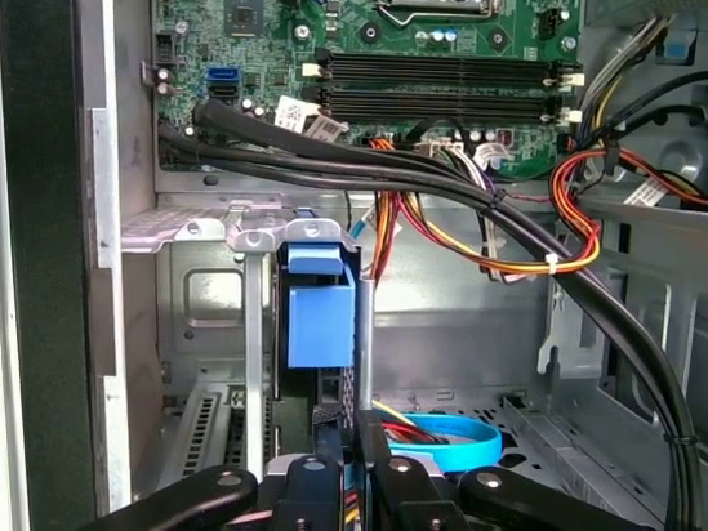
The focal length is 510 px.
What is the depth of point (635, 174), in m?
0.30
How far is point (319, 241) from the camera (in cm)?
16.2
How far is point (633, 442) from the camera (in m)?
0.26
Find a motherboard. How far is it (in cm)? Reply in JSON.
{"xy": [383, 22], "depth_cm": 29.2}
